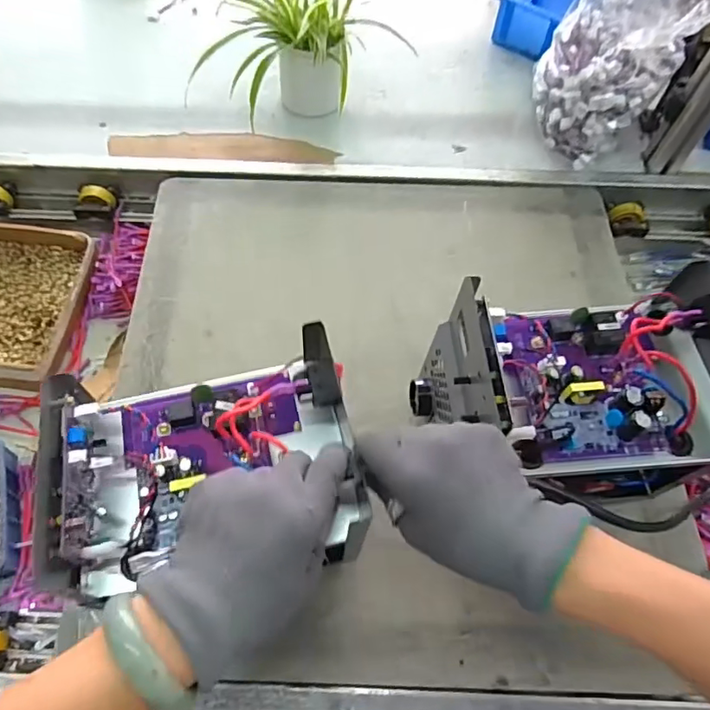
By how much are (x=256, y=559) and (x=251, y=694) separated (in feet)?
0.775

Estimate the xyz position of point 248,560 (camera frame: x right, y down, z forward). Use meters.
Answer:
(-0.057, 0.110, 0.278)

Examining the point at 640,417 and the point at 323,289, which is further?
the point at 323,289

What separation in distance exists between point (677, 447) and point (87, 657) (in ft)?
1.454

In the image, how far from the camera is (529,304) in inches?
25.58

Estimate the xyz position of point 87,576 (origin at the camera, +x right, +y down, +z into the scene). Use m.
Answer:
(-0.187, 0.155, 0.357)

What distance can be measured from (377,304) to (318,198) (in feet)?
0.596

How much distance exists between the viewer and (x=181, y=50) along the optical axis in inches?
34.60

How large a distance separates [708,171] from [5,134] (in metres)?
0.977

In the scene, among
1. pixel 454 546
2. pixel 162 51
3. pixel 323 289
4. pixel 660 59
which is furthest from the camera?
pixel 162 51

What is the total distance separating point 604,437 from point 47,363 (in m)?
0.592

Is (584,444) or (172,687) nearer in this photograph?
(172,687)

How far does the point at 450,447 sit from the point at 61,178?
0.704m

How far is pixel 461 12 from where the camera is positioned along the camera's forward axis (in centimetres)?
92.6

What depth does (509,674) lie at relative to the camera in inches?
18.25

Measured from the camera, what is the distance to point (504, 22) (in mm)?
877

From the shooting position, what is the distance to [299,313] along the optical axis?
2.044 feet

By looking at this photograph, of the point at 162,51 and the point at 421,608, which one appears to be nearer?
the point at 421,608

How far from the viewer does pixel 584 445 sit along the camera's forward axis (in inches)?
16.64

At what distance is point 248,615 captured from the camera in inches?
10.64

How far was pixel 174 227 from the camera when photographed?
2.248 ft

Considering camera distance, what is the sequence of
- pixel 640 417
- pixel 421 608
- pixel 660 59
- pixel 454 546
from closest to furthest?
pixel 454 546, pixel 640 417, pixel 421 608, pixel 660 59

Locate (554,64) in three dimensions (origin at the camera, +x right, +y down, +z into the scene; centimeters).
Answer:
(25.5, -37.3, 73.3)
